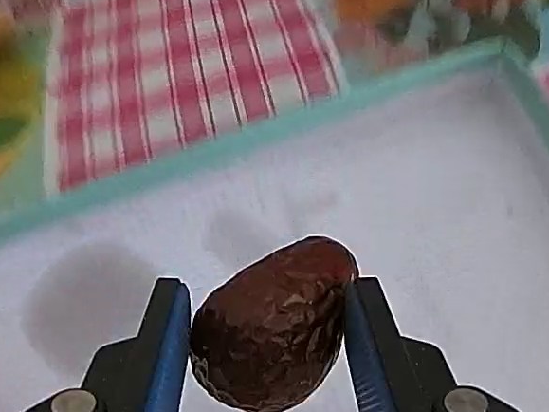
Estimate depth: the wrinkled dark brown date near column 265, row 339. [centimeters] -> about 10.9 centimeters
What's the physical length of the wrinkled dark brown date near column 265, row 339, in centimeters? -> about 4.3 centimeters
